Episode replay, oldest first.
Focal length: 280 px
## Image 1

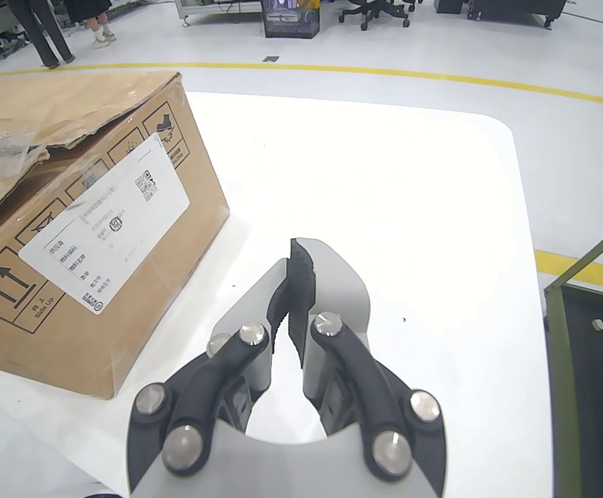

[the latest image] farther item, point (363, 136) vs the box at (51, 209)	point (363, 136)
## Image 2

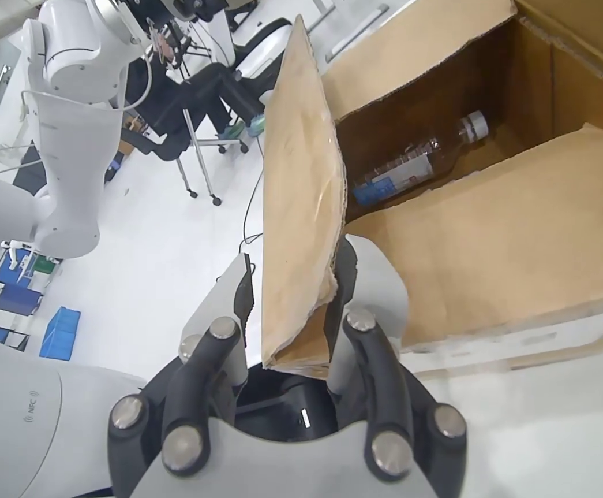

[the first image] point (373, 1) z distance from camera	2.6 meters
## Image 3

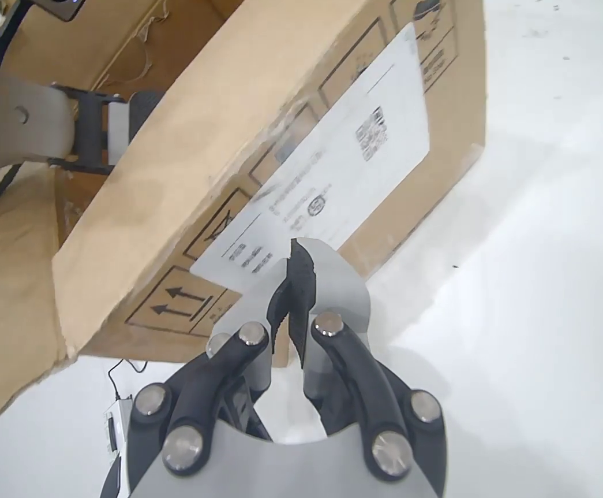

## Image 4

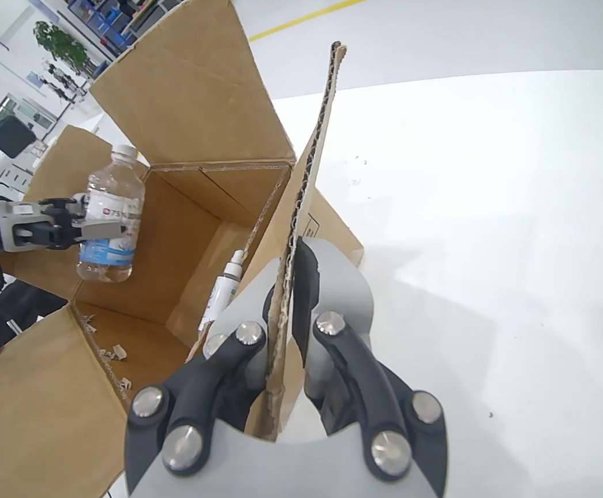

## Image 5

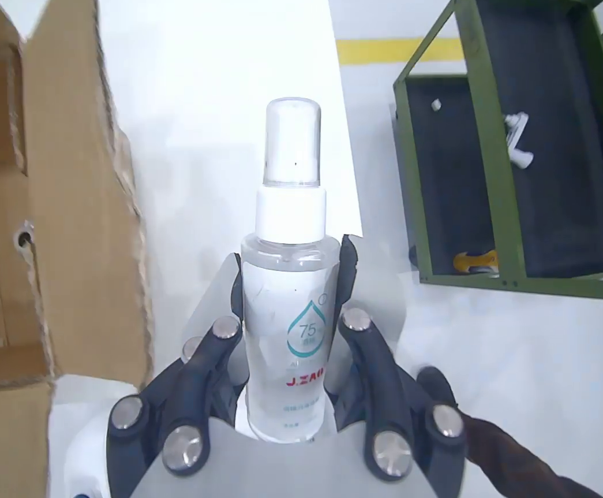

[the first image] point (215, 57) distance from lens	2.4 meters
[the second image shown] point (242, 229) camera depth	1.7 meters
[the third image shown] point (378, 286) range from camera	0.2 meters
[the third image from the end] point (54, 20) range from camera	0.2 meters
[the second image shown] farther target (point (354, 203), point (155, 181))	point (155, 181)
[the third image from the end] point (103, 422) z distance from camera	1.2 meters
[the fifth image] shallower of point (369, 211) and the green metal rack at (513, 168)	the green metal rack at (513, 168)
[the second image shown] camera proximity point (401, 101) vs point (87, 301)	point (401, 101)
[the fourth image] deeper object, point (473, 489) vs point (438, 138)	point (438, 138)
